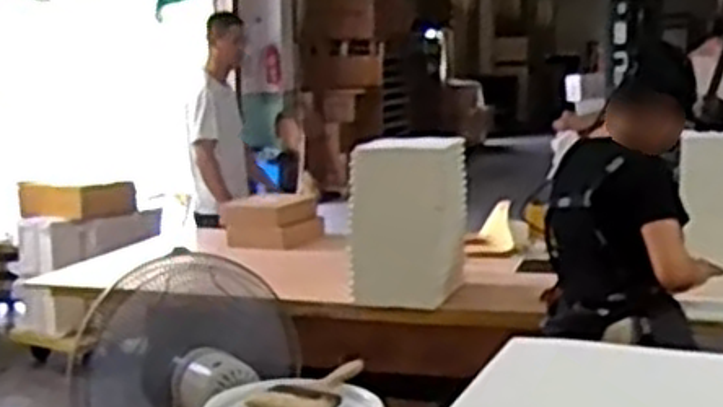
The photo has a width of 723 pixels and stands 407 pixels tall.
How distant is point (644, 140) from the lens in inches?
97.60

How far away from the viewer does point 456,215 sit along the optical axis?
9.309ft

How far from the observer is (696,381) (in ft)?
2.792

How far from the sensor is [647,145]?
247.6 cm

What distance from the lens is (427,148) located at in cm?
264.5

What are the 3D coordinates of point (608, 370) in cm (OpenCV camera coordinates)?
(20.7, 14.1, 87.0)

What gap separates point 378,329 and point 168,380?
3.664ft

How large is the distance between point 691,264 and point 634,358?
62.39 inches

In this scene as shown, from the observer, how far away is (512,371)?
84.5 cm

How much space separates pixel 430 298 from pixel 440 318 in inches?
4.30

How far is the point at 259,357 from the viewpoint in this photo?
6.021ft

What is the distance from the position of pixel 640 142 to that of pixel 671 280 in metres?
0.341

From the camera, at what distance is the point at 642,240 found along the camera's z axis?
2.364m

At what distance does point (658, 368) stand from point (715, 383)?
0.053 meters

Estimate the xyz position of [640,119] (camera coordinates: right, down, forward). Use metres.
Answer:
(0.659, -0.196, 2.487)

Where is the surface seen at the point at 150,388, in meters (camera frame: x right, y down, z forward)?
(-0.360, 0.316, 1.732)

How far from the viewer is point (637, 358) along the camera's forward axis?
900mm
